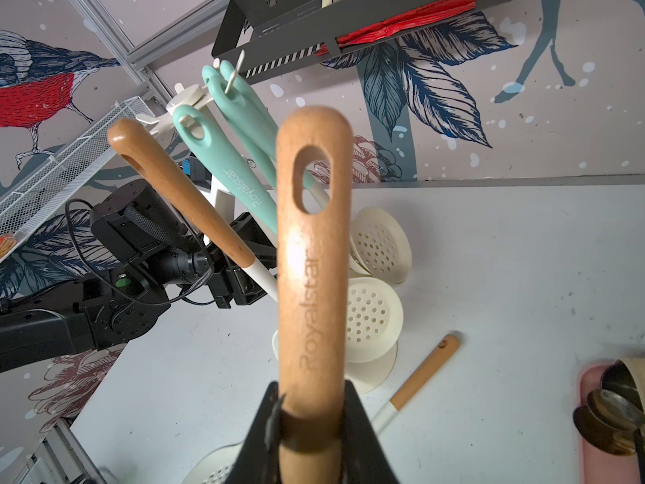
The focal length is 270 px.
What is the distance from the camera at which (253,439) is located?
0.231 ft

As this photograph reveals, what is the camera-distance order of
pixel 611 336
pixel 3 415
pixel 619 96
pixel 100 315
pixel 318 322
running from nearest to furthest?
pixel 318 322 < pixel 100 315 < pixel 611 336 < pixel 619 96 < pixel 3 415

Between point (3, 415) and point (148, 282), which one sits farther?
point (3, 415)

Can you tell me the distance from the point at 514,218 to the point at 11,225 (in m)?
0.90

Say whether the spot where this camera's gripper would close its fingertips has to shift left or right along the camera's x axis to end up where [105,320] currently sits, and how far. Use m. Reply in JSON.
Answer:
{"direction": "left", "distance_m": 0.222}

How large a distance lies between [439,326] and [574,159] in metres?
0.37

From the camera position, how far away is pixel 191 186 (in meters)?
0.17

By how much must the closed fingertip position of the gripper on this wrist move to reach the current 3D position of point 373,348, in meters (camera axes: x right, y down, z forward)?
(0.067, 0.072, 0.242)

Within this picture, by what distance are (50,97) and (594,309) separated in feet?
3.38

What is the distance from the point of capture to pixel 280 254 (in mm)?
78

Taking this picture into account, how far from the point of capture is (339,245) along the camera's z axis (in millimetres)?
76

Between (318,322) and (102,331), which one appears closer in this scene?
(318,322)

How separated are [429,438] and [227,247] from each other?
0.35 m

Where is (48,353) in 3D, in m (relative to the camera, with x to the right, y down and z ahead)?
(-0.270, 0.102, 0.252)

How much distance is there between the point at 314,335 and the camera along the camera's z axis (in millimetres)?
76

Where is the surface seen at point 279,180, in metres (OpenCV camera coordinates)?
(-0.012, -0.017, 0.077)

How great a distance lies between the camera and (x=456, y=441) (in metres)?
0.35

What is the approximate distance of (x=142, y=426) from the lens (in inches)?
20.39

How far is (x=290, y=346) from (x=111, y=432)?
711mm

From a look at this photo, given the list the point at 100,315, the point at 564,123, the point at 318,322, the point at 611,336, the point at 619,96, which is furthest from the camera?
the point at 564,123

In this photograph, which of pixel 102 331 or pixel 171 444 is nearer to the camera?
pixel 102 331

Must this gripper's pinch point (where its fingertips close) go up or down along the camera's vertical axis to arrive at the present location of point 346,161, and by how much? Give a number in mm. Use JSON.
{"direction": "up", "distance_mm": 70}

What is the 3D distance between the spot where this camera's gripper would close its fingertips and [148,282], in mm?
269

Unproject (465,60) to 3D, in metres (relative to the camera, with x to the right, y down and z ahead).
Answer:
(0.234, -0.279, 0.460)

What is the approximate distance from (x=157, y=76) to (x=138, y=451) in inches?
32.11

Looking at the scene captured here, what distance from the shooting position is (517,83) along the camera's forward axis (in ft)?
1.50

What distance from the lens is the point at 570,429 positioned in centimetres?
32.0
